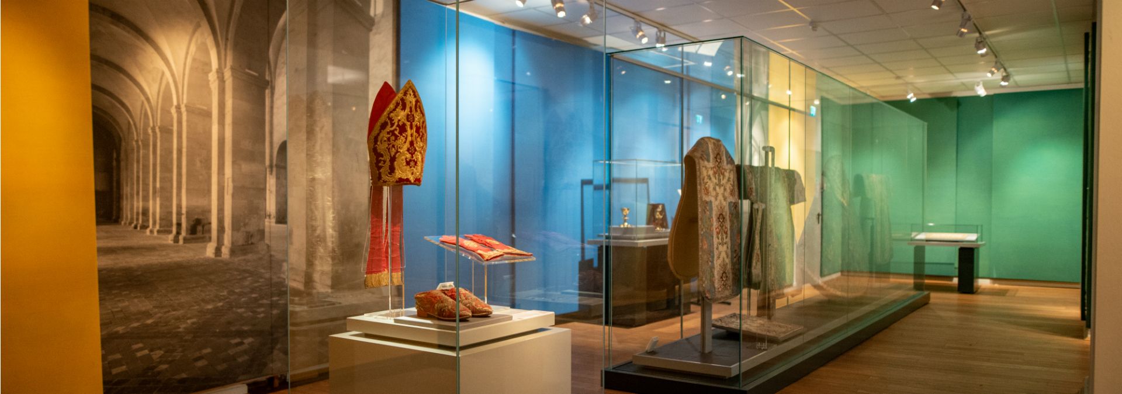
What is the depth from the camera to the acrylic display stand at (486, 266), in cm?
262.9
